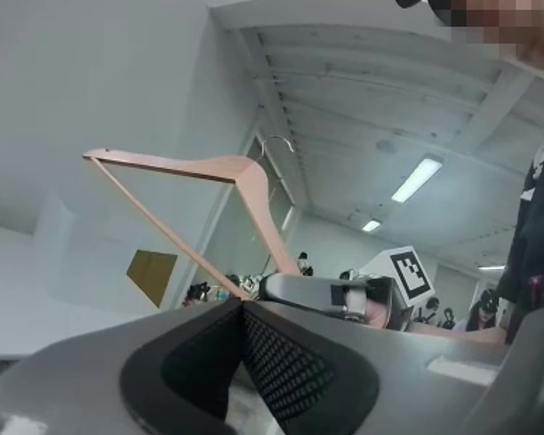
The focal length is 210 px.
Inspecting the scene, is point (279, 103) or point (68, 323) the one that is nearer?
point (68, 323)

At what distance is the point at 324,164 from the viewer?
142.52 inches

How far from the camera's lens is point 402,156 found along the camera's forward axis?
8.319 feet

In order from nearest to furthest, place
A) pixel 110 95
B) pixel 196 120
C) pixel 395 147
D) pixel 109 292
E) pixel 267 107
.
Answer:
pixel 109 292
pixel 110 95
pixel 196 120
pixel 395 147
pixel 267 107

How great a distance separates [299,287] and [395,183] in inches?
146.02

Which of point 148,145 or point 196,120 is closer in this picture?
point 148,145

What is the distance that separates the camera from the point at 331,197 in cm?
512.5

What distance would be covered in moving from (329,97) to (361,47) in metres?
0.727

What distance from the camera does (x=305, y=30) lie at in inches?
53.78

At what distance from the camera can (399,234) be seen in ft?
18.729

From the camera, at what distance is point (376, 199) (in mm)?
4098

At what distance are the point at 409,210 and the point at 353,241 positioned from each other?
1.970m

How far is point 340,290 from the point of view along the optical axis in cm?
20.6

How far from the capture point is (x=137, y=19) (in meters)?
0.691

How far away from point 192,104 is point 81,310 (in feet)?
4.617

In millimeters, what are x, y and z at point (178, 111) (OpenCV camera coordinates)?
(-618, -712, 1230)

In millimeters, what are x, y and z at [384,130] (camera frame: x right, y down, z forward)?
(1305, -969, 2220)

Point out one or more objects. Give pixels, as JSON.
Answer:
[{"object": "hanger", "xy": [198, 168]}]
